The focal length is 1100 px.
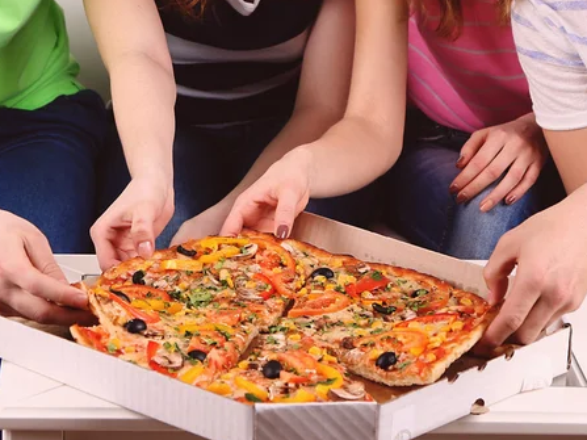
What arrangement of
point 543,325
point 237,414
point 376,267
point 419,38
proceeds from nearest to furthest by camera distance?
point 237,414 → point 543,325 → point 376,267 → point 419,38

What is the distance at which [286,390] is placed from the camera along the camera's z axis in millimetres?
1085

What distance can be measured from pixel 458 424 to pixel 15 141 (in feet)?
3.47

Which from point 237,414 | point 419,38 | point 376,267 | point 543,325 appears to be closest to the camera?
point 237,414

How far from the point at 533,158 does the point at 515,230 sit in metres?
0.66

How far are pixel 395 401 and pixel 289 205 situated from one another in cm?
50

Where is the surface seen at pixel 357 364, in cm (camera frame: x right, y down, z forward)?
(7, 15, 118)

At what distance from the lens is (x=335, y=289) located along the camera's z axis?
53.8 inches

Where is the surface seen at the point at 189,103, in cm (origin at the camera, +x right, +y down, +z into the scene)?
(-19, -22, 203)

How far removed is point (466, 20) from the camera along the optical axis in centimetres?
191

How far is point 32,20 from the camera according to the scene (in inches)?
75.6

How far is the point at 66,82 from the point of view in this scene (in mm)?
2027

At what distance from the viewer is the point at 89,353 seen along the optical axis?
112 centimetres

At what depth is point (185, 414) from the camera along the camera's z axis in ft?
3.44

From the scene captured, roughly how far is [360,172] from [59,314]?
1.95 feet

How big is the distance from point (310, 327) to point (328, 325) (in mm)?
22

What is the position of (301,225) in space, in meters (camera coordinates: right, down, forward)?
(0.01, 0.01, 1.54)

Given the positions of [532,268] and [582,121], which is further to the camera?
[582,121]

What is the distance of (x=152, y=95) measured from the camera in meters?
1.70

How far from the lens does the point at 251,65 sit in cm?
201

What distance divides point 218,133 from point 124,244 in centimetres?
62

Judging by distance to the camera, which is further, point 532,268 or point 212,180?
point 212,180
